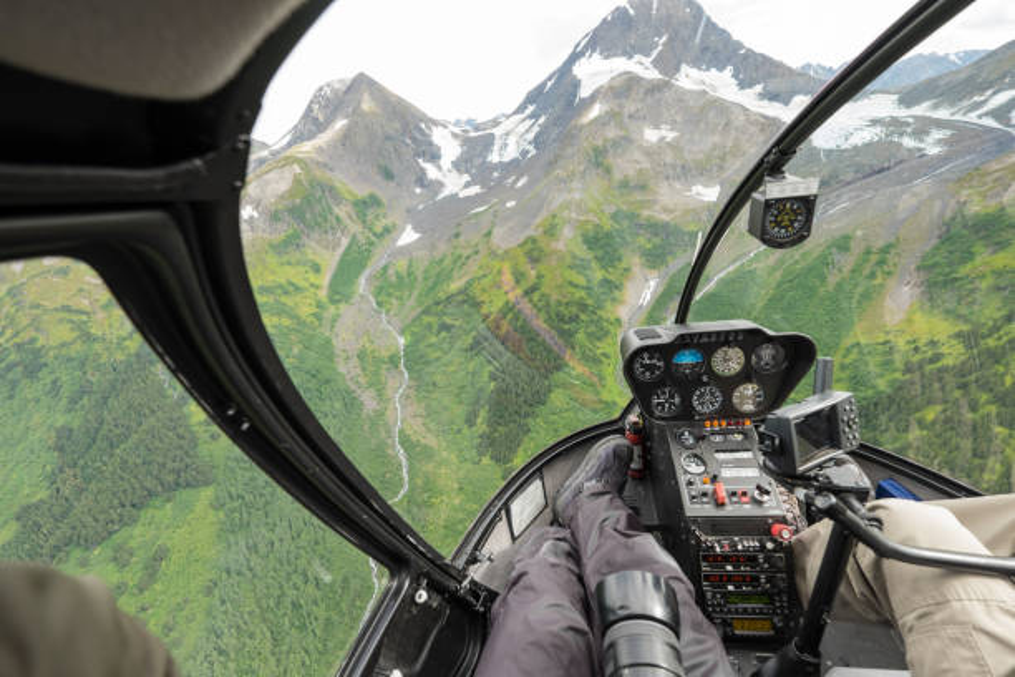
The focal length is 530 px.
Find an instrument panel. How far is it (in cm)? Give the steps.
Location: (713, 369)
Endpoints: (624, 372), (811, 364)
Span in the image = sqrt((811 - 624)**2 + (372 - 364)**2) = 187 px
Real span ~ 39.7 cm
Depth = focal length * real span / span in the image = 530 * 39.7 / 187 = 112.5 cm
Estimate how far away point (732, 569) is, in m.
0.915
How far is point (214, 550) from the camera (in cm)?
49.5
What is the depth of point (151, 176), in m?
0.352
